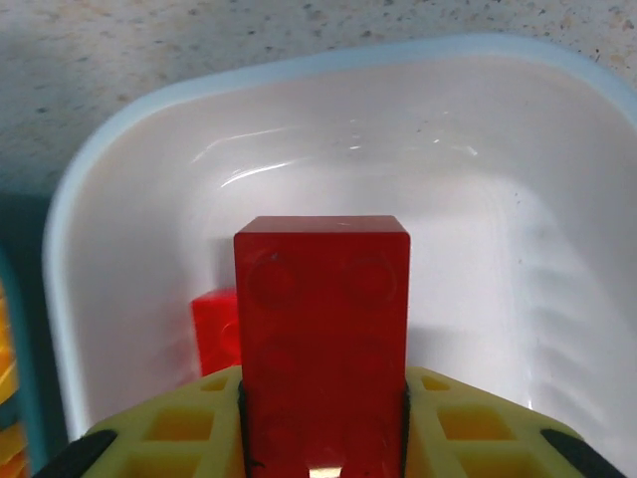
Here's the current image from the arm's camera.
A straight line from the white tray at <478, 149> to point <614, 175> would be 5.3 centimeters long.
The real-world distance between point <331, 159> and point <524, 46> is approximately 8.0 centimeters.
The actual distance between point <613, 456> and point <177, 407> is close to 14.2 centimeters.
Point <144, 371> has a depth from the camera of 13.6 centimeters.
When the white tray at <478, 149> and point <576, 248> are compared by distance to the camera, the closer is point <576, 248>.
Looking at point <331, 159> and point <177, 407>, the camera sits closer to point <177, 407>.
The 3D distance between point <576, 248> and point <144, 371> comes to 15.2 centimeters.
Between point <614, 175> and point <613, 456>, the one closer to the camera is point <614, 175>.
